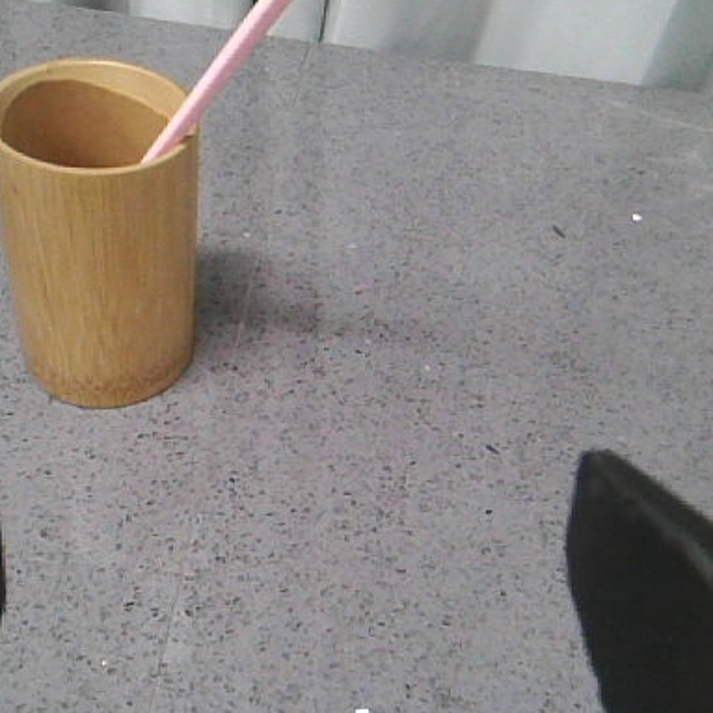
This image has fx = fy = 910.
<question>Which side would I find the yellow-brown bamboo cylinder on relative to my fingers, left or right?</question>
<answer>Looks like left.</answer>
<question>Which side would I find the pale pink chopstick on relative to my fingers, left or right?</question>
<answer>Looks like left.</answer>
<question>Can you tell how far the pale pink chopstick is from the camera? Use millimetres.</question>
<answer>Maybe 304 mm.</answer>
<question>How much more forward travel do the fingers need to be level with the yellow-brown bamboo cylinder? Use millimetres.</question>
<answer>222 mm from the fingertips.</answer>
